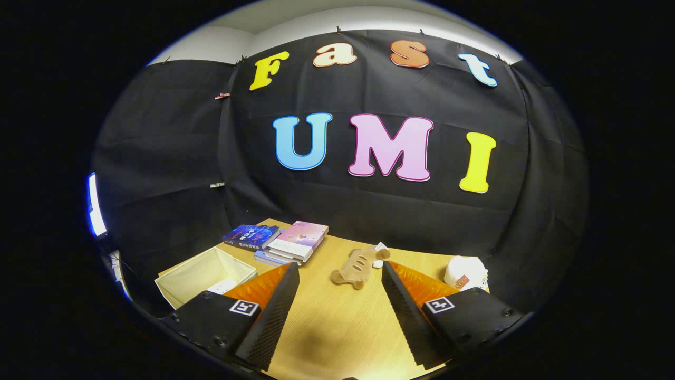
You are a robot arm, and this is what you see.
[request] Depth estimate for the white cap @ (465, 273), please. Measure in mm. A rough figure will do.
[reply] About 353 millimeters
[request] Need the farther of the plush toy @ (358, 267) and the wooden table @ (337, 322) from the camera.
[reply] The plush toy
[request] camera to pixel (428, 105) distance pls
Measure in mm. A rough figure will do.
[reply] About 556 millimeters
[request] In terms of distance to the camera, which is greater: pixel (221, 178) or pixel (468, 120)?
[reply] Pixel (221, 178)
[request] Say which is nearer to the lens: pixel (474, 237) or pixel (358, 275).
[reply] Pixel (358, 275)
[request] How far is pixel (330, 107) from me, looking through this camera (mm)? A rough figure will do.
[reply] About 690 millimeters
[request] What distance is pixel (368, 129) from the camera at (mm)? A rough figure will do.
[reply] About 672 millimeters
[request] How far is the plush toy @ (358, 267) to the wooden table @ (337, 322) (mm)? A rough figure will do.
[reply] About 218 millimeters
